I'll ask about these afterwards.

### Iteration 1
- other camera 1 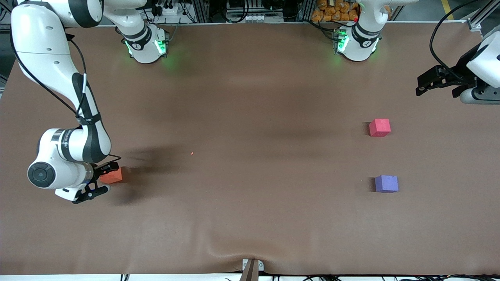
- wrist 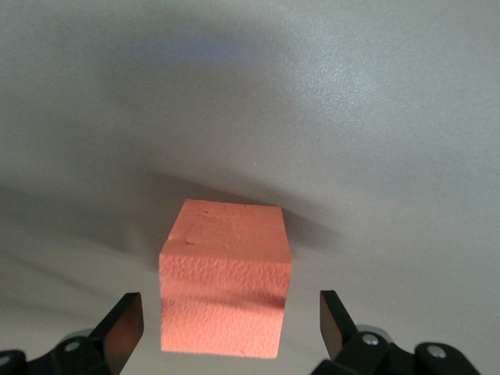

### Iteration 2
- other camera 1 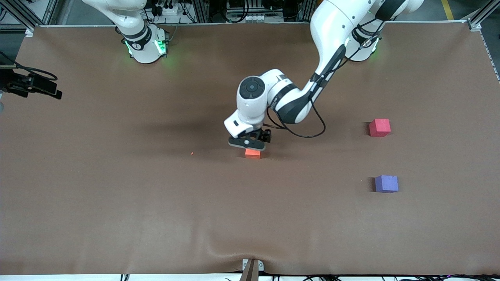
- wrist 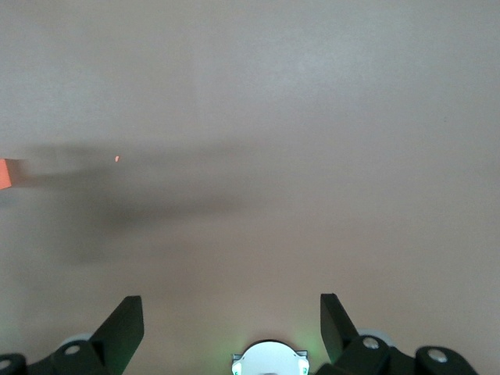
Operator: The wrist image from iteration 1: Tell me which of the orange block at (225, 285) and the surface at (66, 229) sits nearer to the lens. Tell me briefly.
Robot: The orange block at (225, 285) is closer to the camera.
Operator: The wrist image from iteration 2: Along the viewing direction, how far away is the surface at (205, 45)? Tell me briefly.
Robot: 54.9 cm.
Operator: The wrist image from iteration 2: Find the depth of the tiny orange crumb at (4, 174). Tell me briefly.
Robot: 61.6 cm.
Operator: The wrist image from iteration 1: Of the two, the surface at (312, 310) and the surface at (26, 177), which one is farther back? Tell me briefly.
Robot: The surface at (312, 310) is the more distant one.
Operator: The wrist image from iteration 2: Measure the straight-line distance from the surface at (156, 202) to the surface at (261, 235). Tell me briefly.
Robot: roughly 23.4 cm
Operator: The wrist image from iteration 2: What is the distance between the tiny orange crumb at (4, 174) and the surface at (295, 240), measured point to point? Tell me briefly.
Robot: I get 61.9 cm.
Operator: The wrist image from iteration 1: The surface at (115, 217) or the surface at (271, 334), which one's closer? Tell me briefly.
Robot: That's the surface at (271, 334).
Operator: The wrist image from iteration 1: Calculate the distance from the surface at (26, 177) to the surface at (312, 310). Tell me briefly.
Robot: The distance is about 20.1 cm.
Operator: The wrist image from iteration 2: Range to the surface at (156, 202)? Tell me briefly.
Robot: Depth: 63.7 cm.
